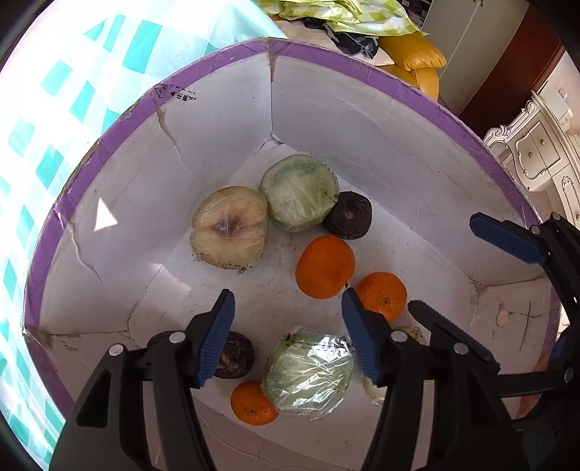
Which way should a wrist camera swing, left or right, to re-center its view from the dark round fruit at (x=236, y=358) to the orange at (x=325, y=267)?
right

If the arm must stay on the far side of the orange at (x=325, y=267) from the dark round fruit at (x=236, y=358), which side of the orange at (x=325, y=267) should it be on, right or left?
right

